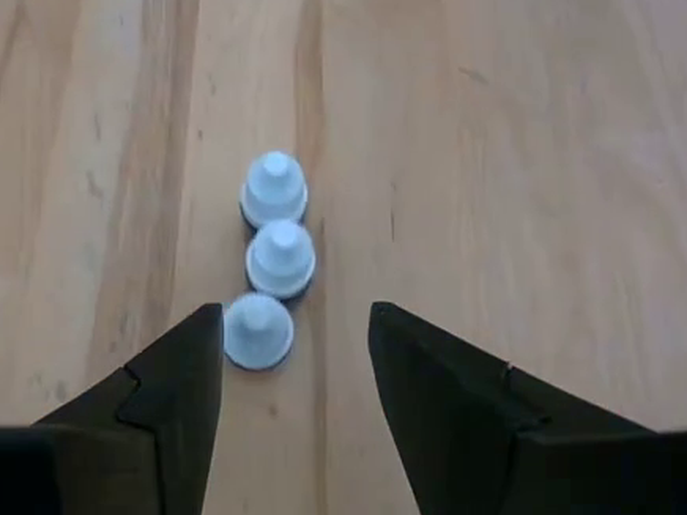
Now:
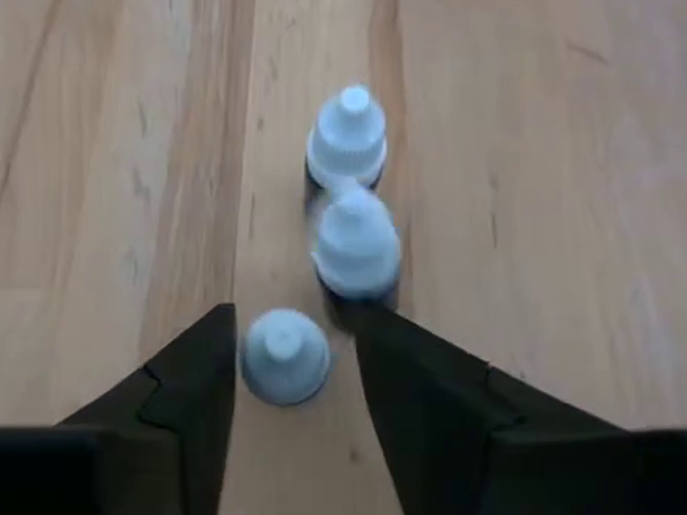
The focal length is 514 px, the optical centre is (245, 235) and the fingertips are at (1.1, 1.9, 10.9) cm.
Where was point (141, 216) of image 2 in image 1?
[94, 214]
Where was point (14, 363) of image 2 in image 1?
out of view
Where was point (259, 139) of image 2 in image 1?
[198, 148]
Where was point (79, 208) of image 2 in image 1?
[40, 206]
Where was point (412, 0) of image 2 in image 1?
[333, 29]
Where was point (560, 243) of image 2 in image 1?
[443, 238]
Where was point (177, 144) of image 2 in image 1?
[127, 150]
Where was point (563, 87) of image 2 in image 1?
[452, 104]
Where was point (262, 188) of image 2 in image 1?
[200, 191]
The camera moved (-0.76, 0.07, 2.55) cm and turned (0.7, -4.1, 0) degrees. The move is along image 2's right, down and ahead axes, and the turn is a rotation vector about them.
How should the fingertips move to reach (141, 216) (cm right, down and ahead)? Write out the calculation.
In image 1: (94, 214)
Lens distortion: small
With the camera's turn undone = (94, 214) rotated by (-0.7, 4.1, 0) degrees = (133, 221)
Disparity in x = 133 - 141 = -8 px, too small to triangulate
Estimated depth ≈ 14.7 cm
Right of the camera = (x - centre x) · depth / focal length = (141 - 245) · 14.7 / 514 = -3.0 cm
Down from the camera = (y - centre y) · depth / focal length = (216 - 235) · 14.7 / 514 = -0.5 cm
From the fingertips = (right, down, depth) - fingertips = (-3.0, -0.5, 14.7) - (1.1, 1.9, 10.9) = (-4.1, -2.4, 3.8) cm
Is that point where the fingertips would close? no
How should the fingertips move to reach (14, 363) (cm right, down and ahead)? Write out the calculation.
In image 1: out of view, so can't triangulate
Estimated depth ≈ 13.5 cm
Right of the camera = (x - centre x) · depth / focal length = (14 - 245) · 13.5 / 514 = -6.1 cm
Down from the camera = (y - centre y) · depth / focal length = (363 - 235) · 13.5 / 514 = 3.4 cm
From the fingertips = (right, down, depth) - fingertips = (-6.1, 3.4, 13.5) - (1.1, 1.9, 10.9) = (-7.2, 1.5, 2.6) cm
Is that point where the fingertips would close? no
